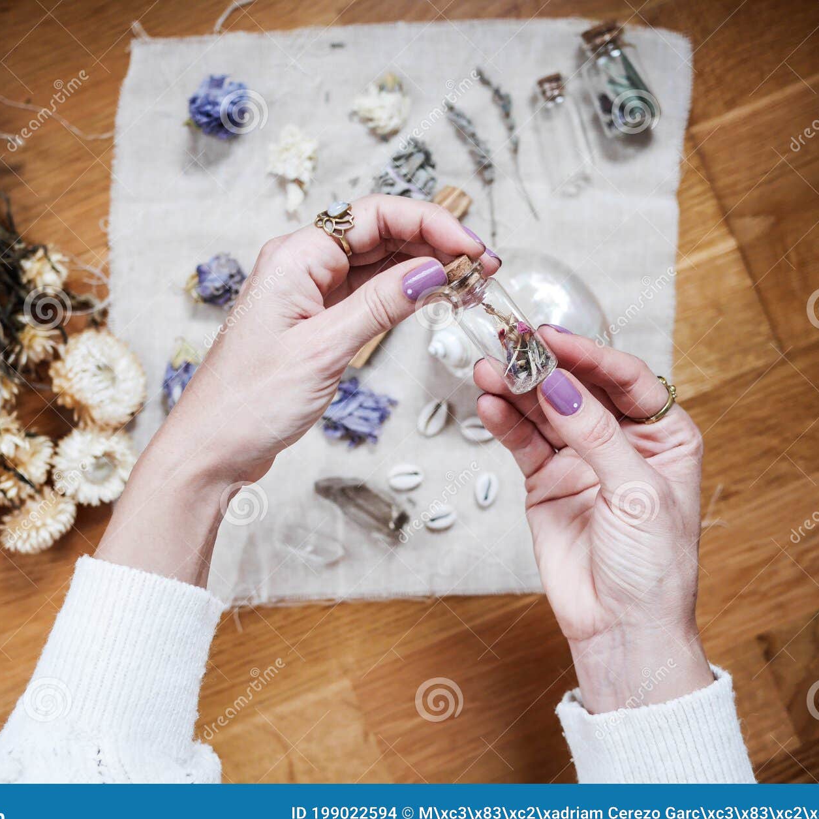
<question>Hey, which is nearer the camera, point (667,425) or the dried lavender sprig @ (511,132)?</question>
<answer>It looks like point (667,425) is nearer.</answer>
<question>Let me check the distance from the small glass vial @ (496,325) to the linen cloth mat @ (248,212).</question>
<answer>It comes to 0.201 m.</answer>
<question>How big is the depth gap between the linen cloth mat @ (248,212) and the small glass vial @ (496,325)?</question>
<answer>Approximately 0.110 m.</answer>
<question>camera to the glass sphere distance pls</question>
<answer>About 0.574 m.</answer>
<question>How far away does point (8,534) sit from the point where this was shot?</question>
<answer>The camera is 0.584 m from point (8,534).</answer>
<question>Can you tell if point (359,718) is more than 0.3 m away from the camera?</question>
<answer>yes</answer>
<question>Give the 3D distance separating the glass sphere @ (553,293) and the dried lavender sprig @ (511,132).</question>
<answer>Looks like 0.118 m.</answer>
